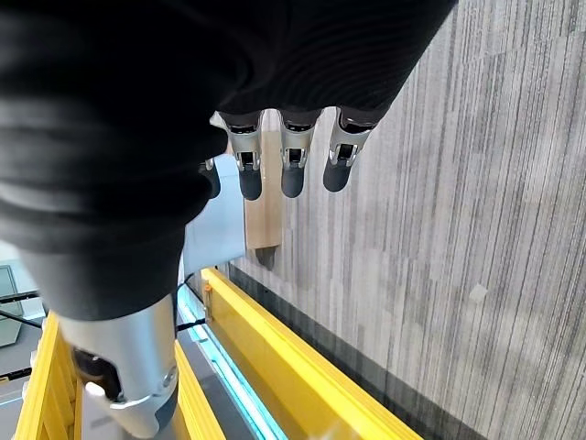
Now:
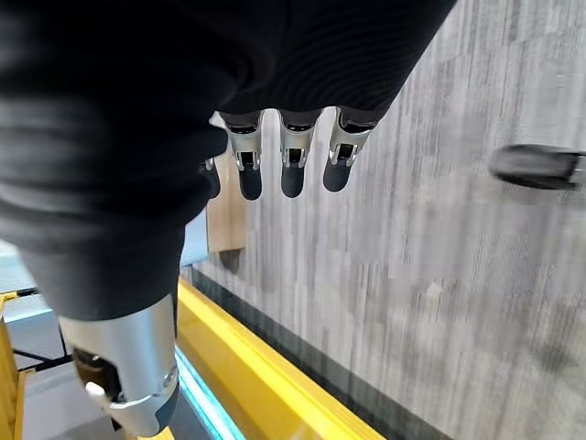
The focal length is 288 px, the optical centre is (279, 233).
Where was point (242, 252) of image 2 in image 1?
[277, 249]
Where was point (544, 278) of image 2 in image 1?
out of view
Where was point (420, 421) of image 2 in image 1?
[459, 423]
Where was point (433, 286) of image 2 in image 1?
[478, 288]
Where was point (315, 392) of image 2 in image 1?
[351, 389]
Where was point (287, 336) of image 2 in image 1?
[323, 333]
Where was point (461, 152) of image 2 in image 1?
[512, 149]
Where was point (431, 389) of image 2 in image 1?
[473, 392]
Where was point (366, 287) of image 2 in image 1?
[405, 286]
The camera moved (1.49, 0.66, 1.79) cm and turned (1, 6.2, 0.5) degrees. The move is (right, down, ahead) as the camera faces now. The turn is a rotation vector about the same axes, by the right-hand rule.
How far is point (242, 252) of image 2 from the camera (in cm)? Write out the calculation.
Match in image 1: (277, 249)
Lens distortion: small
Corrected for the turn = (277, 249) rotated by (-1, -6.2, -0.5) degrees = (246, 254)
Disparity in x = 246 − 242 = 4 px, too small to triangulate
Depth by eye ≈ 121.1 cm
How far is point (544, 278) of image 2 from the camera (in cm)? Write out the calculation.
Match in image 1: out of view, so can't triangulate
Depth by eye ≈ 43.9 cm
